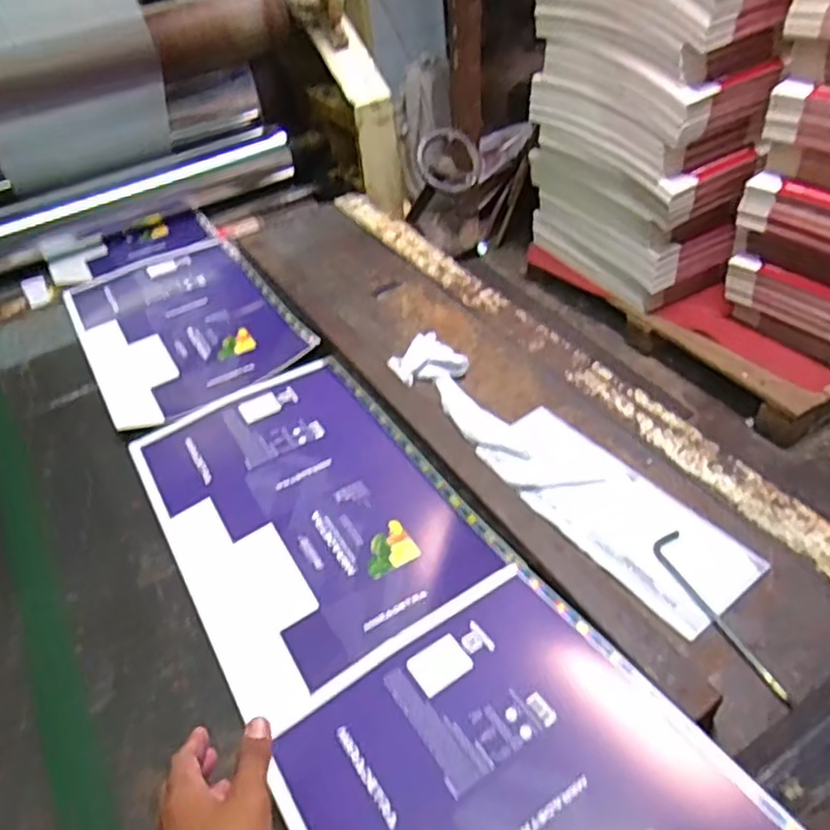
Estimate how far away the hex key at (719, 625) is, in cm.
61.8
